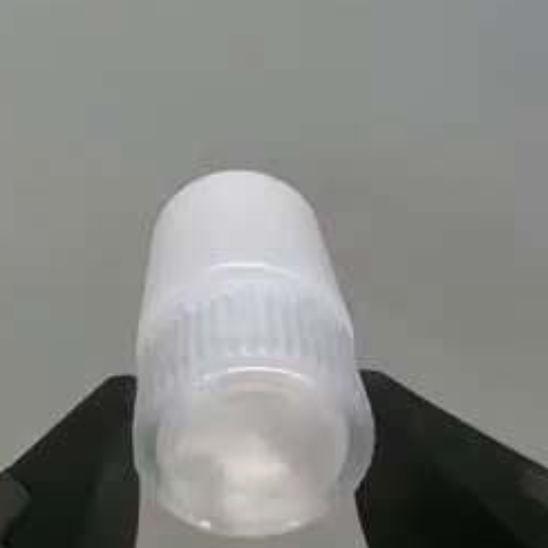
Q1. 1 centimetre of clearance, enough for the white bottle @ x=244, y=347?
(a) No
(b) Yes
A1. (a)

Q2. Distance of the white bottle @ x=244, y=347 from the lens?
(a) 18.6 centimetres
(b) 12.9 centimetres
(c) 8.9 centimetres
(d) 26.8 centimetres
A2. (c)

